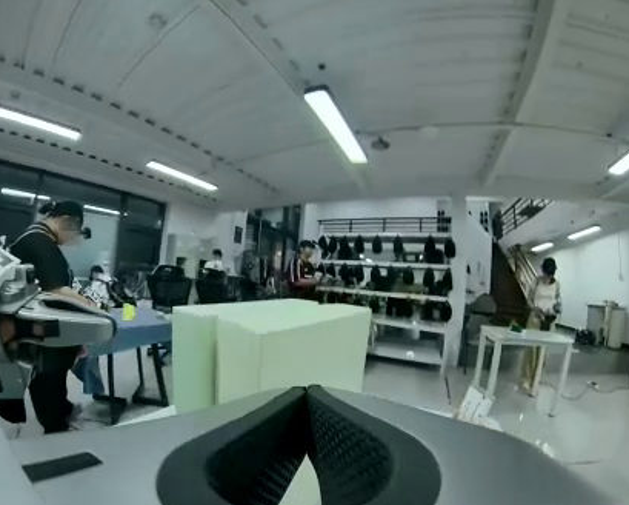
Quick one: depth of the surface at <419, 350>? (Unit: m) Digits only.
3.16
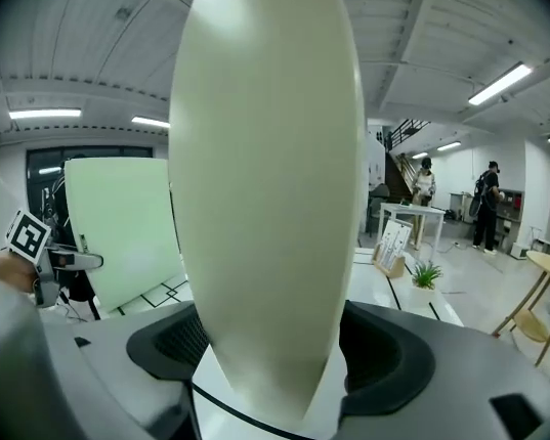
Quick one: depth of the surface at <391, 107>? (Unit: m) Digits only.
2.47
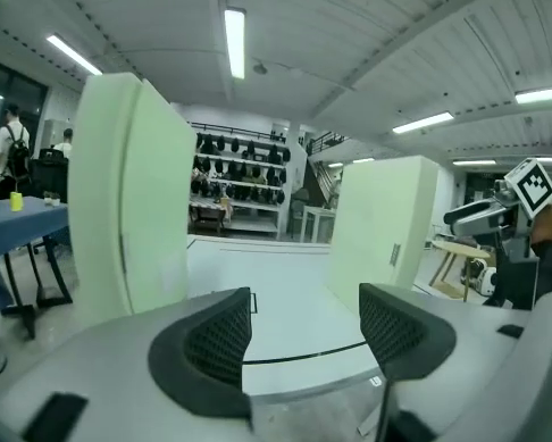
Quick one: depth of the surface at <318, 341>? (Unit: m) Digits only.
0.26
